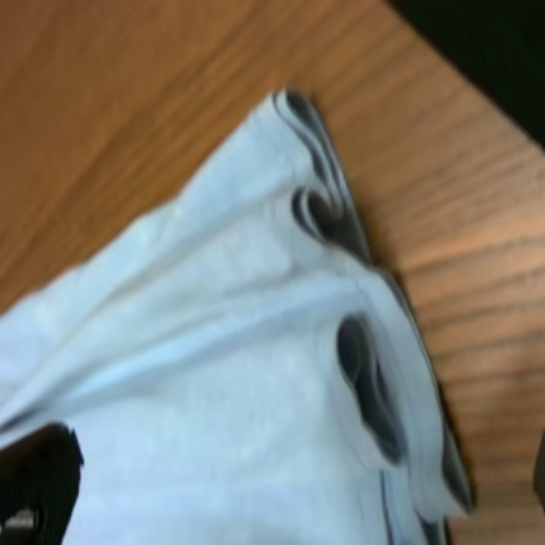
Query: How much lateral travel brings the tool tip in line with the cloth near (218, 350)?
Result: left: 1.5 inches
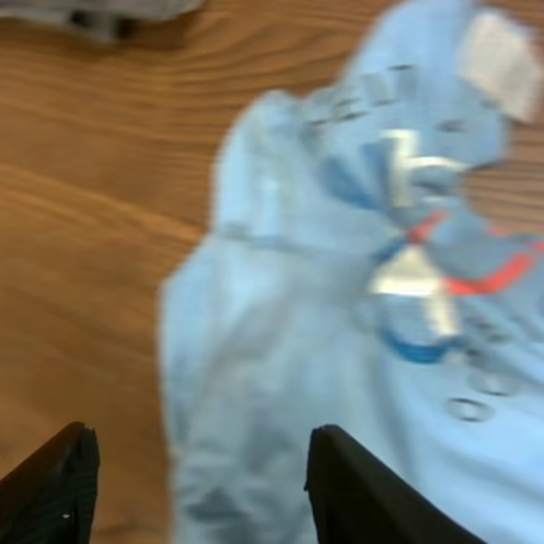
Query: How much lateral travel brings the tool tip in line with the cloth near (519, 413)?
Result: right: 5.0 inches
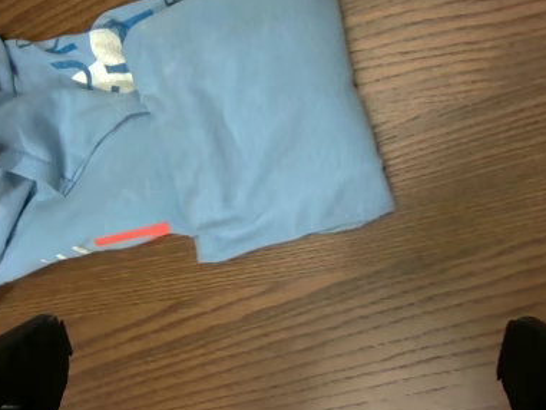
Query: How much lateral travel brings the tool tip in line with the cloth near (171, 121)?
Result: left: 2.9 inches
